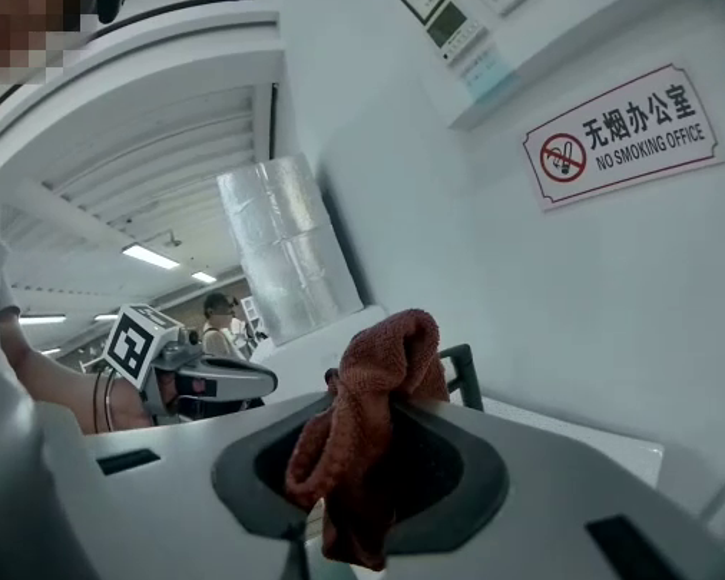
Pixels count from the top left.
[request] depth of the point at 174,284 relative to the point at 416,184, how much more
Give it in m.
[reply] 3.462m.
[request] How far does the camera sit from the point at 245,208? Give it in m.
[reply] 0.701m.
[request] What's the depth to the point at 462,222? Give it in m.
[reply] 0.391m.
[request] Where along the depth axis is the point at 215,188, counting from the camera? Give it in m.
[reply] 2.020m.
[request] Is the distance from the camera to the point at 506,357 smaller than the distance from the camera to the point at 195,413?
[reply] No.
[request] What is the distance between the point at 195,413 and the point at 506,357, measured point to point? Give it in m.
[reply] 0.524m.
